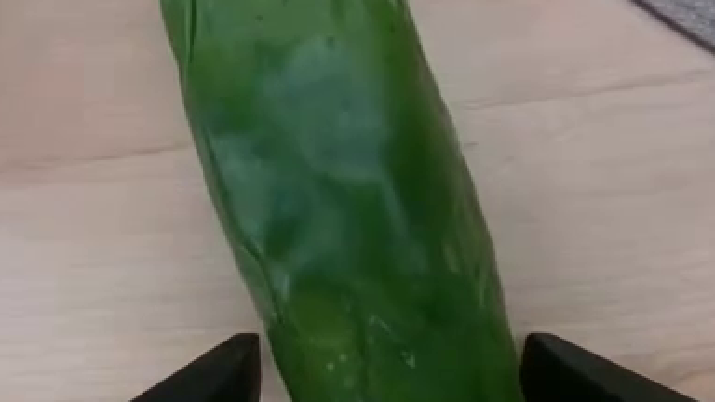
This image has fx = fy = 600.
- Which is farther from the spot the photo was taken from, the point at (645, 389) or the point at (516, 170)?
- the point at (516, 170)
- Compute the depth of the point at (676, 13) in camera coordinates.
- 11.1 cm
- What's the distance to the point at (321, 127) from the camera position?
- 9.3 cm
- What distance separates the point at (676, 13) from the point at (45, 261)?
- 12.4 cm
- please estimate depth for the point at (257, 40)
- 9.4 cm
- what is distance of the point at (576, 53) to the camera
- 11.3 cm
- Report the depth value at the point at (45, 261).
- 11.3 cm
